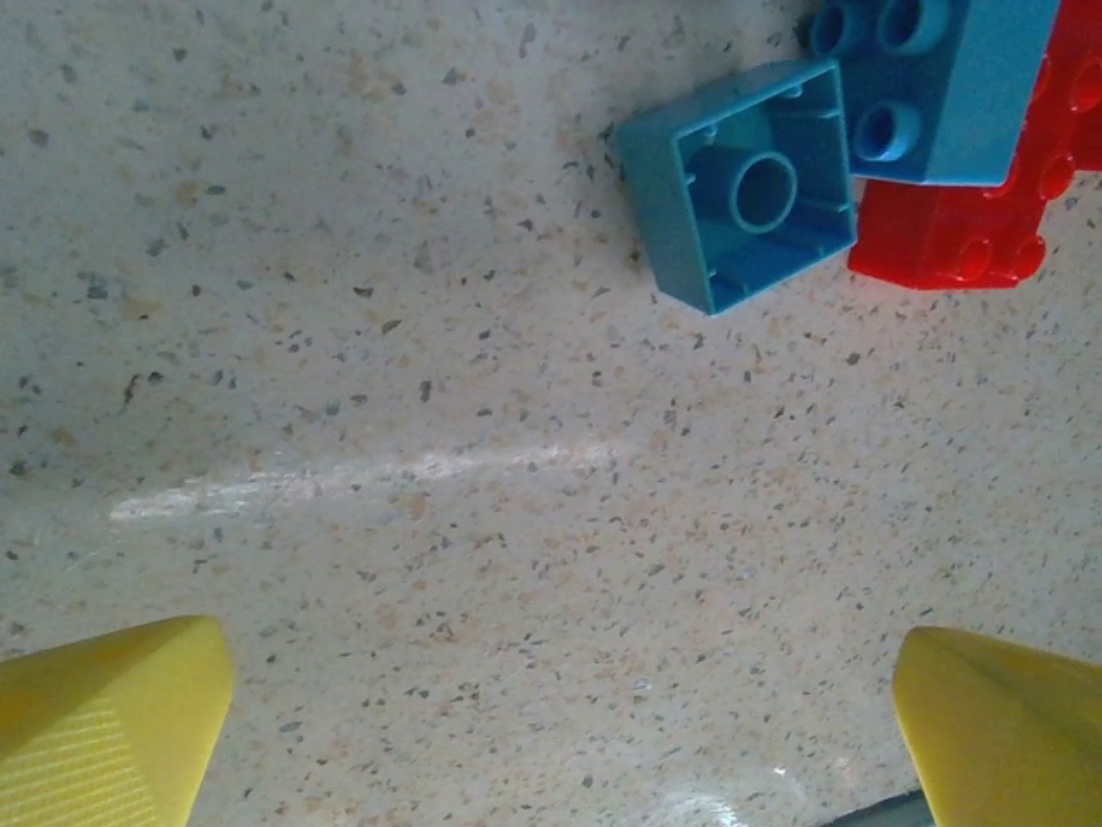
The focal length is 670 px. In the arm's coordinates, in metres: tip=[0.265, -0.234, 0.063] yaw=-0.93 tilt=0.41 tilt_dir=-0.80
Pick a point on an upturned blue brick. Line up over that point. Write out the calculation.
Upturned blue brick: pixel (744, 188)
Going straight down, the gripper lands at: (460, 485)
Offset right in the picture ≈ 0.050 m
Offset up in the picture ≈ 0.057 m
Picture right, in the arm's axes = (cos(yaw), sin(yaw)) = (cos(-0.93), sin(-0.93)) = (0.598, -0.802)
Picture up, in the arm's axes = (-sin(yaw), cos(yaw)) = (0.802, 0.598)
Move = offset right * picture right + offset up * picture up = 0.050 * (0.598, -0.802) + 0.057 * (0.802, 0.598) = (0.076, -0.006) m
New position = tip + move = (0.265, -0.234) + (0.076, -0.006) = (0.341, -0.240) m
Length of the move = sqrt(0.076^2 + (-0.006)^2) = 0.076 m
Lined up before the move (within 0.02 m)? 0.076 >= 0.02, so no
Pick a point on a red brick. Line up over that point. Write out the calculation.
Red brick: pixel (956, 233)
Going straight down, the gripper lands at: (460, 485)
Offset right in the picture ≈ 0.097 m
Offset up in the picture ≈ 0.048 m
Picture right, in the arm's axes = (cos(yaw), sin(yaw)) = (cos(-0.93), sin(-0.93)) = (0.598, -0.802)
Picture up, in the arm's axes = (-sin(yaw), cos(yaw)) = (0.802, 0.598)
Move = offset right * picture right + offset up * picture up = 0.097 * (0.598, -0.802) + 0.048 * (0.802, 0.598) = (0.097, -0.049) m
New position = tip + move = (0.265, -0.234) + (0.097, -0.049) = (0.362, -0.283) m
Length of the move = sqrt(0.097^2 + (-0.049)^2) = 0.109 m
Lined up before the move (within 0.02 m)? 0.109 >= 0.02, so no
